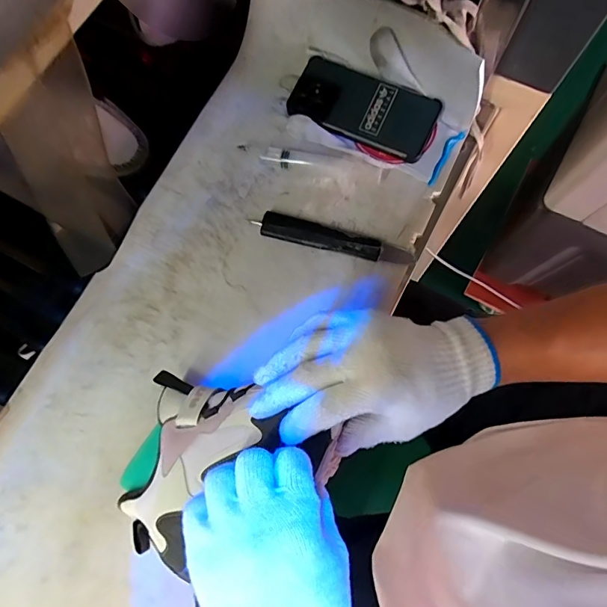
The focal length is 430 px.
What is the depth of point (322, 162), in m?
0.474
